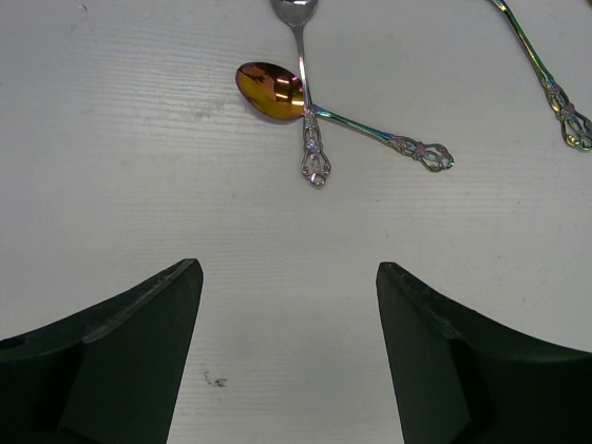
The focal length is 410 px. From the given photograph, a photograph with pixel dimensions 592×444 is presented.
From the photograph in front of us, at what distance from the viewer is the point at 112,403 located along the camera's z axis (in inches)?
3.28

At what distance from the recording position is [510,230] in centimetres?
30.4

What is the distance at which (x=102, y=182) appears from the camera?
27.4cm

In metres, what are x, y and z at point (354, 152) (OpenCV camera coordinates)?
(0.041, -0.049, 0.291)

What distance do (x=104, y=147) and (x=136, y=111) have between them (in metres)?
0.03

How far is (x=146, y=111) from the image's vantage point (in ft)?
0.90

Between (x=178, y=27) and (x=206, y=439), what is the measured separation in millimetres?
282

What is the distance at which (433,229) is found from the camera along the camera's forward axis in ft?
0.98

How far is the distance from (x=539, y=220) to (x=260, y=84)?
229 mm

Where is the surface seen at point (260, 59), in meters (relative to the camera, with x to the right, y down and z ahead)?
(-0.025, -0.111, 0.282)

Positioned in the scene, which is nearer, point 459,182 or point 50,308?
point 50,308

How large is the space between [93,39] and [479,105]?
0.892ft

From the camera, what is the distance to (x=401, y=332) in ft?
0.38

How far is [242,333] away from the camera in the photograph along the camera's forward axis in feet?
0.94

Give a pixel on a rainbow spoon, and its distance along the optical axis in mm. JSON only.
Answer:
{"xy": [269, 91], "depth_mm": 267}

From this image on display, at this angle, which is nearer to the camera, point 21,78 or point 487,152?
point 21,78

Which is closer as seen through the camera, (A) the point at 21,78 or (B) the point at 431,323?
(B) the point at 431,323

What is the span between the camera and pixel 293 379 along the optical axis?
0.951ft
